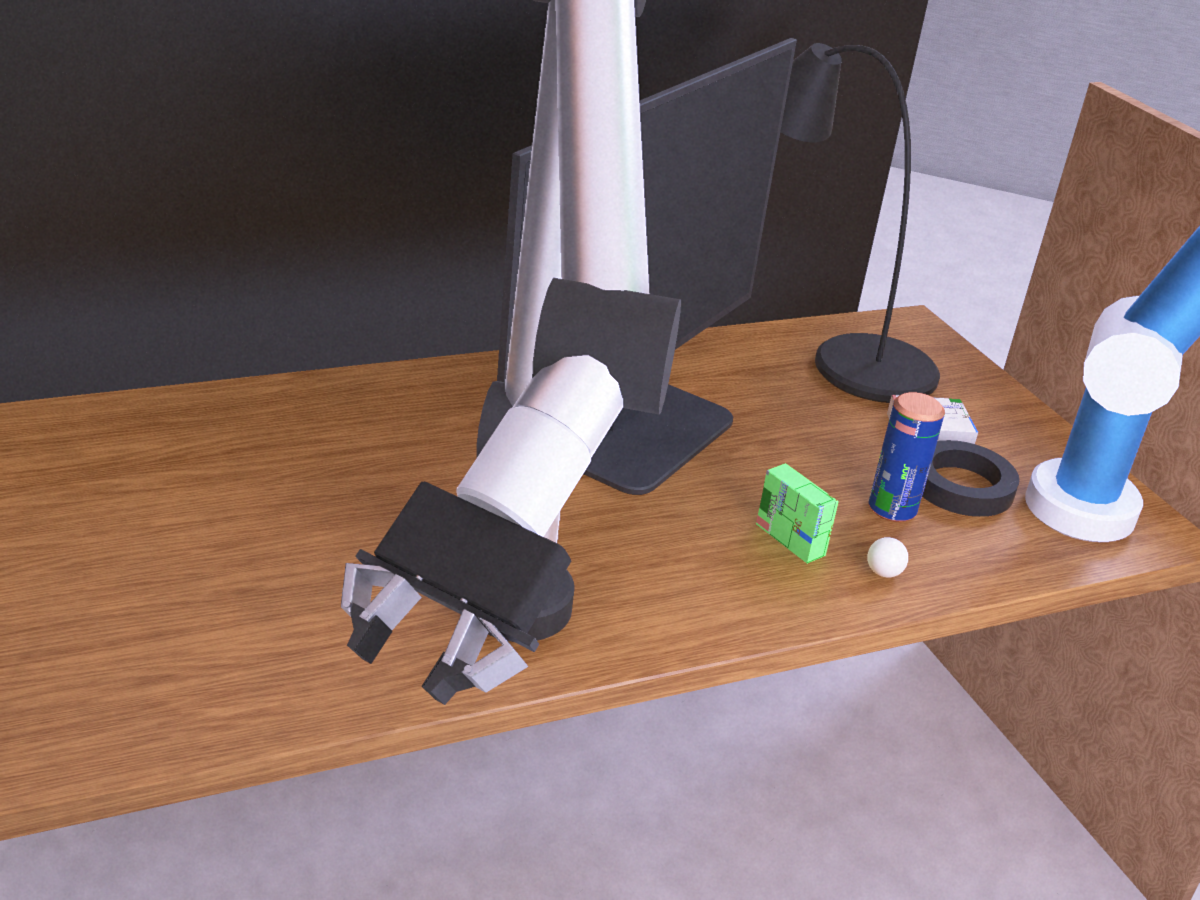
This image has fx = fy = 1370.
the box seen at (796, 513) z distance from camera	1.37 meters.
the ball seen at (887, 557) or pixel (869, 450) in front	The ball seen at (887, 557).
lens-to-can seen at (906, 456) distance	1.41 meters.
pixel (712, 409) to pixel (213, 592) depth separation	0.35 meters.
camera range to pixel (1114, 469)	1.44 meters.
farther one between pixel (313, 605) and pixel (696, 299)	Pixel (696, 299).
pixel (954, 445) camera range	1.55 meters.
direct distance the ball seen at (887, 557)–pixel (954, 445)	0.26 meters.
